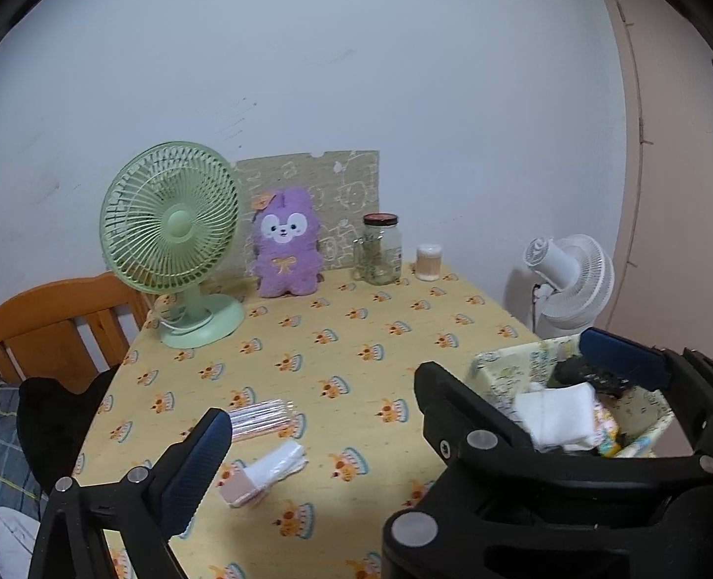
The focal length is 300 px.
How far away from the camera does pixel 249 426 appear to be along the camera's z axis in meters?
0.29

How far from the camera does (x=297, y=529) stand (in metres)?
0.20

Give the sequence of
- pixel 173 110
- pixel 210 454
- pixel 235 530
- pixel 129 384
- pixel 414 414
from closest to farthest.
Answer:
pixel 210 454, pixel 235 530, pixel 414 414, pixel 129 384, pixel 173 110

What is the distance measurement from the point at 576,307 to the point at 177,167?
902mm

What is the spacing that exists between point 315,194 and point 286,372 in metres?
0.41

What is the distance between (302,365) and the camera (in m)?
0.41

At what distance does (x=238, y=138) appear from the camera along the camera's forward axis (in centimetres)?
55.3

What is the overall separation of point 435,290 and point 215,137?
567 millimetres

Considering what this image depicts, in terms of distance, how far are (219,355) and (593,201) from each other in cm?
126.3

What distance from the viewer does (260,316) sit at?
1.759 ft

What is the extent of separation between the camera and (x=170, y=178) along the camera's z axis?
12.80 inches

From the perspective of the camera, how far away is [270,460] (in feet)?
0.81

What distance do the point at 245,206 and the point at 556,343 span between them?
619 millimetres

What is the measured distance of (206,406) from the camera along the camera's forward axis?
33.0 centimetres

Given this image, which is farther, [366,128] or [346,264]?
[346,264]

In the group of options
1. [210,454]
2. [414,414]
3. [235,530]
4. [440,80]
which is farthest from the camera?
[440,80]

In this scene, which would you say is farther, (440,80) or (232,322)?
(440,80)

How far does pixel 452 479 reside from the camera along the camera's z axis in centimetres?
5.2

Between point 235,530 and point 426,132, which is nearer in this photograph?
point 235,530

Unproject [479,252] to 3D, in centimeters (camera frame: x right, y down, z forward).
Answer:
(34.9, -11.3, 81.7)

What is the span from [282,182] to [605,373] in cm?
65.3

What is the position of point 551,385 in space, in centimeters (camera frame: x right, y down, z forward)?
(22.0, 10.0, 27.8)

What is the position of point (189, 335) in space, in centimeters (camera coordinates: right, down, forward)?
(-28.1, 7.1, 45.4)
